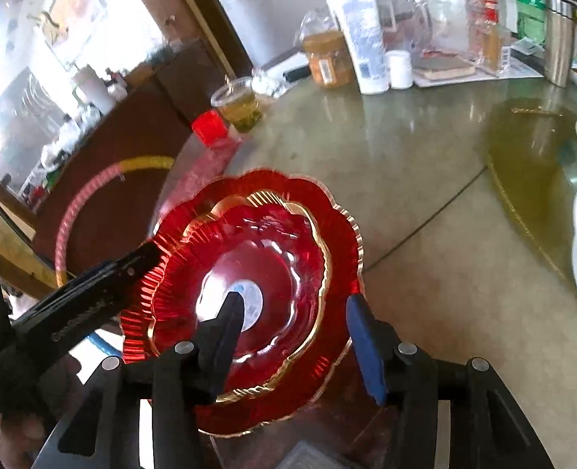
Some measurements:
(1) Tell me how far into the scene the spot at column 100, row 196 sits, measured from the camera.
Solution: It's 30.9 inches away.
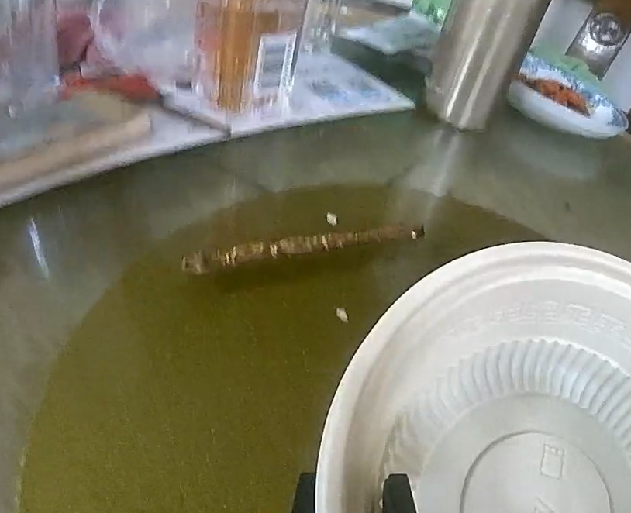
(2) Tell me how far into the scene the spot at column 274, row 426 sits, measured from the camera.
Solution: It's 6.0 inches away.
